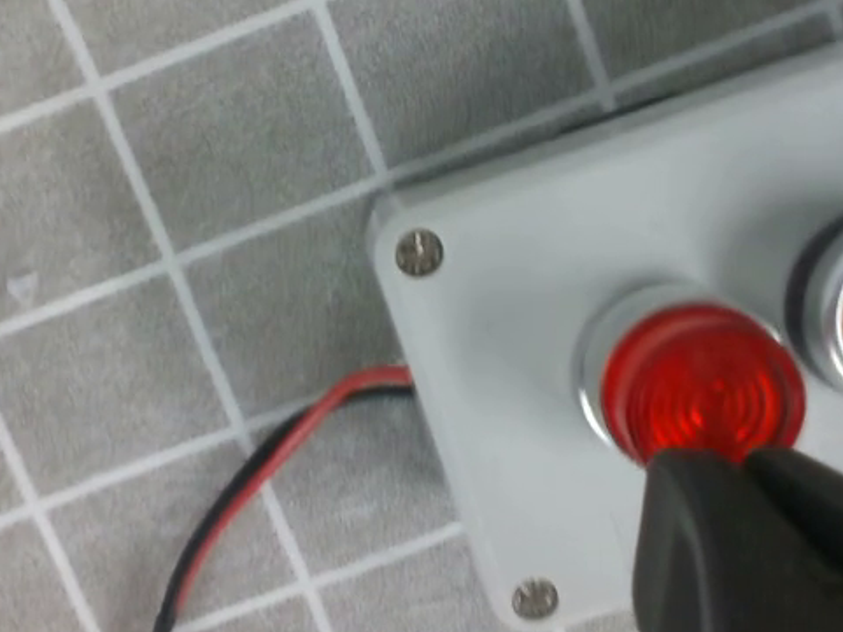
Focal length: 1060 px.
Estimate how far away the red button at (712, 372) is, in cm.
14.2
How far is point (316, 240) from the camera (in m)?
0.22
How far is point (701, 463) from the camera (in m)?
0.12
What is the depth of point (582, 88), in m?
0.21
